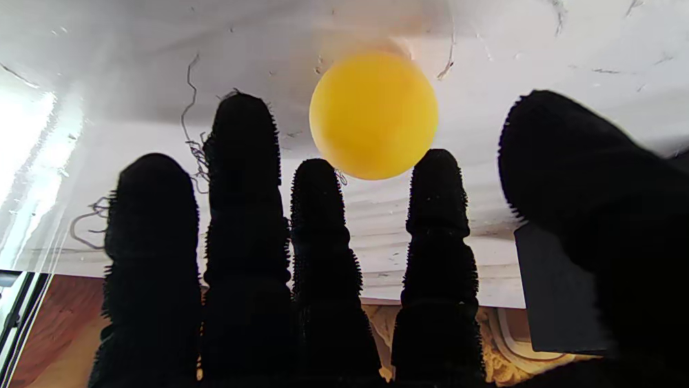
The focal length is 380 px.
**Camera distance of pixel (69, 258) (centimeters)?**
about 39.3 centimeters

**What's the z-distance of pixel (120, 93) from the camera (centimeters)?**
about 14.3 centimeters

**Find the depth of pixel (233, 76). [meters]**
about 0.133 meters

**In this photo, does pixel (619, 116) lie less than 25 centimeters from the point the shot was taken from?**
yep

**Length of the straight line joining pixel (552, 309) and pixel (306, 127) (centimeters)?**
about 17.1 centimeters

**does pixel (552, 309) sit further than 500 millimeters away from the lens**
nope

